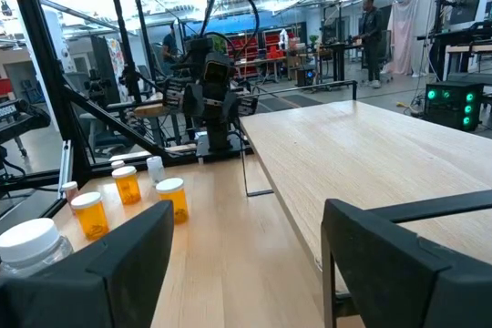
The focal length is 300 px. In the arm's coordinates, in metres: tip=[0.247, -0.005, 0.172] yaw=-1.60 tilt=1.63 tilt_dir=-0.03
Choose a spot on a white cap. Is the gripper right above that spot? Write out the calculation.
White cap: pixel (31, 237)
Spot straight below the gripper: below the picture
Error right in the picture ≈ -0.206 m
Error up in the picture ≈ 0.138 m
Picture right, in the arm's axes = (cos(yaw), sin(yaw)) = (cos(-1.60), sin(-1.60)) = (-0.029, -1.000)
Picture up, in the arm's axes = (-sin(yaw), cos(yaw)) = (1.000, -0.029)
Move = error right * picture right + error up * picture up = -0.206 * (-0.029, -1.000) + 0.138 * (1.000, -0.029) = (0.144, 0.202) m
New position = tip + move = (0.247, -0.005) + (0.144, 0.202) = (0.391, 0.197) m
Distance to move = sqrt(0.144^2 + 0.202^2) = 0.248 m
Lined up (within 0.02 m)? 0.248 >= 0.02, so no
